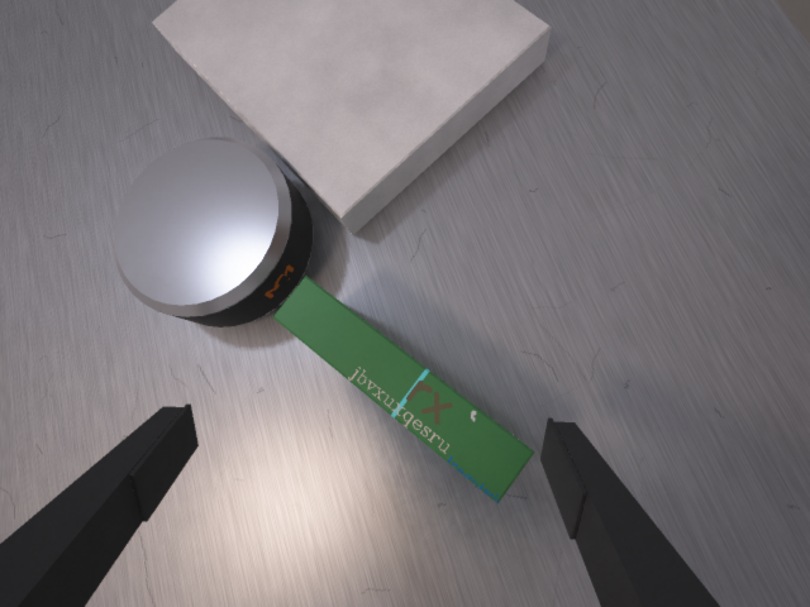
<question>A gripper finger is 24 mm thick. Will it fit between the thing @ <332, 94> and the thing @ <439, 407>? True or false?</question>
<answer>true</answer>
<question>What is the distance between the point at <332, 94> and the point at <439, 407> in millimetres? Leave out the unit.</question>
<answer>156</answer>
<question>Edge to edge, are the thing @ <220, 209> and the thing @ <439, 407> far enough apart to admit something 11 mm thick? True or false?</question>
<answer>true</answer>
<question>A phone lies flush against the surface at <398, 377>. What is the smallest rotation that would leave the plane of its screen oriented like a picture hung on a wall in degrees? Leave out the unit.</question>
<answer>90</answer>
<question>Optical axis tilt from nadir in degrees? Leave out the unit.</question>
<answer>16</answer>
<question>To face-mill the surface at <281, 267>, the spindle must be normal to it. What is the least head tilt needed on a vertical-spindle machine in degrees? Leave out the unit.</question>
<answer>89</answer>
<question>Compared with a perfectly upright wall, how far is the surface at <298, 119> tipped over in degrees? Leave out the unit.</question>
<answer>90</answer>
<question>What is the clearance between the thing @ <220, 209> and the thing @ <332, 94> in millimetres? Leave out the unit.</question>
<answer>5</answer>
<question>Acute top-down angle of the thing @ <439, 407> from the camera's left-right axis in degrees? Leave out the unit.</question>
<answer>38</answer>
